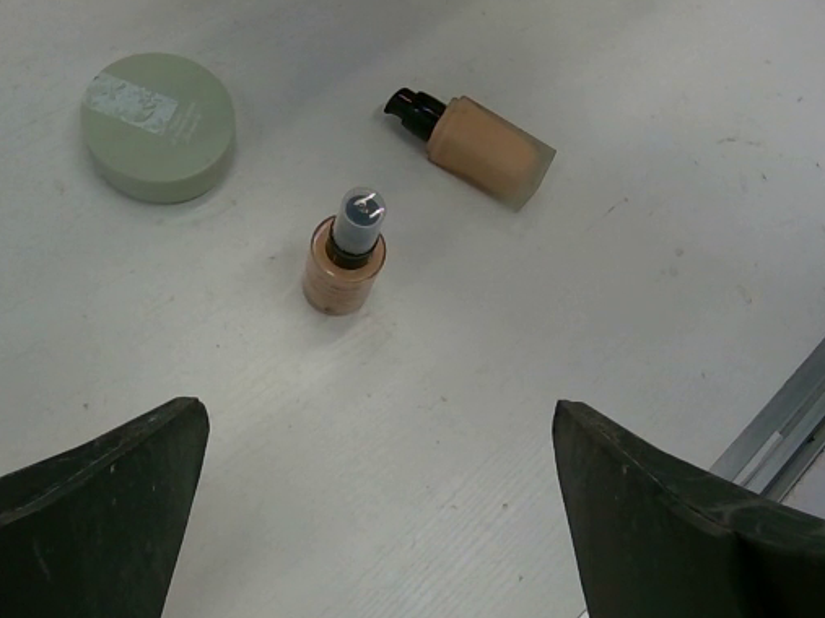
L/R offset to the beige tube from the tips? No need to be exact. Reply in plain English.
That's 53 mm to the right.
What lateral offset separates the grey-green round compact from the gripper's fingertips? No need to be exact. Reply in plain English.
It's 119 mm to the left.
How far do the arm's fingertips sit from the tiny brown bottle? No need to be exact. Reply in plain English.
It's 155 mm.
